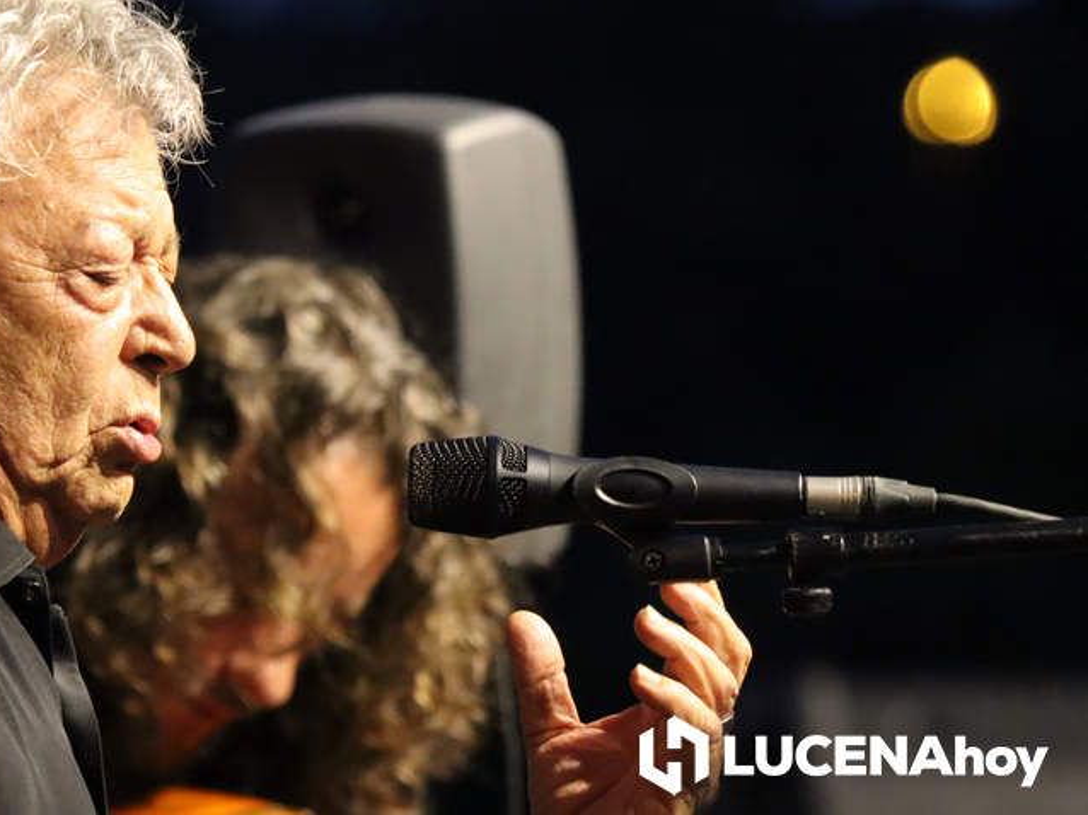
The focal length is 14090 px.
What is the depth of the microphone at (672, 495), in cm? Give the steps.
Edge pixels: (406, 488), (932, 488)
Real size across the line of sight ~ 24.5 cm
Apparent size = 932 - 406 = 526 px
Depth = focal length * real size / apparent size = 14090 * 24.5 / 526 = 656.3 cm
